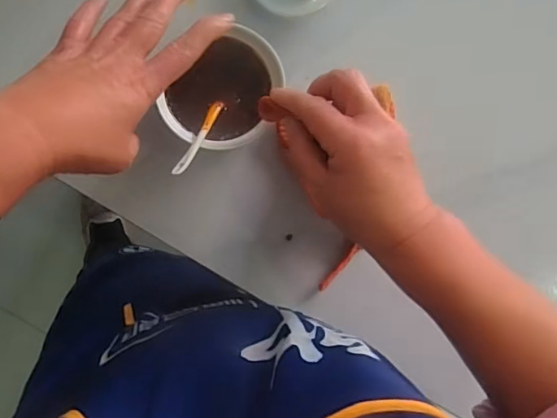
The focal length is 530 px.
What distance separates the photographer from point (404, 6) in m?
0.48

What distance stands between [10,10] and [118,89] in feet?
0.64

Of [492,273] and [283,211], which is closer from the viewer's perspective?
[492,273]

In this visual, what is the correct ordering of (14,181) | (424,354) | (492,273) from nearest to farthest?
(14,181) → (492,273) → (424,354)

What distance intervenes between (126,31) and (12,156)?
12.3 centimetres

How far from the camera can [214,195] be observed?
462 mm

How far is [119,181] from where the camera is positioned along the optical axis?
1.407ft

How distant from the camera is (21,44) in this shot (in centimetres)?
41.5

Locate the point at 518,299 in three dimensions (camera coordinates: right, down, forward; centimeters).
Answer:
(13.4, 5.0, 31.9)

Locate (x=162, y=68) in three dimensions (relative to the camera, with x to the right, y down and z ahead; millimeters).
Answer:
(-73, -87, 314)

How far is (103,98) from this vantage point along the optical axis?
28.6 cm

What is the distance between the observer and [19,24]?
0.41 meters

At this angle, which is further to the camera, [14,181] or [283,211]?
[283,211]

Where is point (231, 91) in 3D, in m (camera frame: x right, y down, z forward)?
(-0.042, -0.101, 0.440)

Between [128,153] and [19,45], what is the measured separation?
193 mm

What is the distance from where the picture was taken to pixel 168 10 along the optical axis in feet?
1.09

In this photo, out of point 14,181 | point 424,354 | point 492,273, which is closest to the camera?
point 14,181

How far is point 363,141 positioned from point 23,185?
193mm

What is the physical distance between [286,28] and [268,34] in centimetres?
1.8

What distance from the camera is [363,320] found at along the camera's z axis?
473mm

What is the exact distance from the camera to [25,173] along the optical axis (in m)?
0.25

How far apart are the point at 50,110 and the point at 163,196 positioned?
0.630 feet
